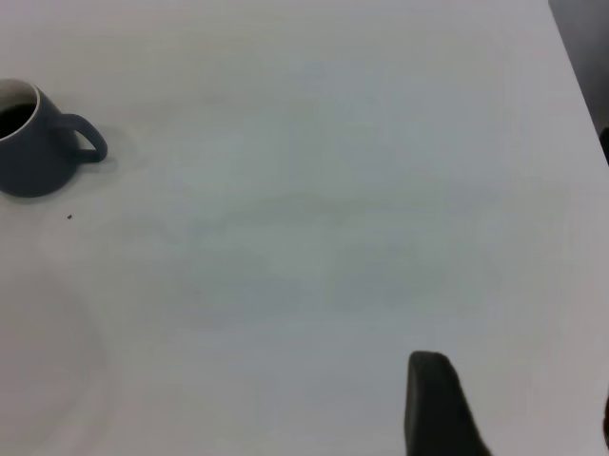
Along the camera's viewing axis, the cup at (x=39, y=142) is 20.6 in out.
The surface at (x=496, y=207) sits 21.3 in from the camera.
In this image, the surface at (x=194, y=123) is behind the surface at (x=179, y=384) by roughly 5.2 in.
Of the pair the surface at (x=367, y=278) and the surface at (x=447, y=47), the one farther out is the surface at (x=447, y=47).
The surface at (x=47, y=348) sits 19.5 in from the camera.
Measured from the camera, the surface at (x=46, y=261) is 21.1 in away.
